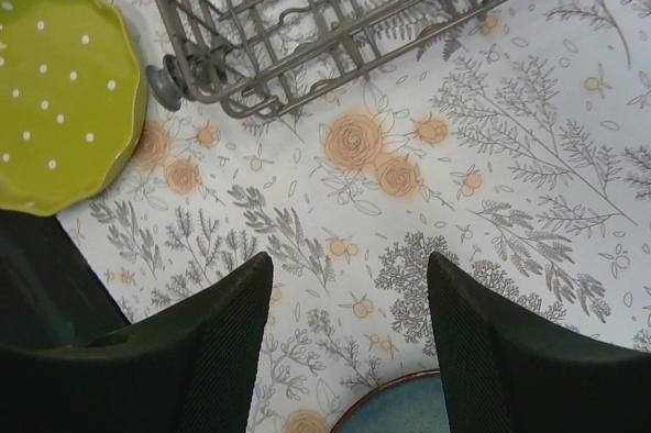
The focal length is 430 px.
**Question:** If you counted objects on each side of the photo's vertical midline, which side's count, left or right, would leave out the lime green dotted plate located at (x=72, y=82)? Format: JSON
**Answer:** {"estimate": "right"}

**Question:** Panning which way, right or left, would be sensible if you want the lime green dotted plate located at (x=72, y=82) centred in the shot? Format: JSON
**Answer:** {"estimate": "left"}

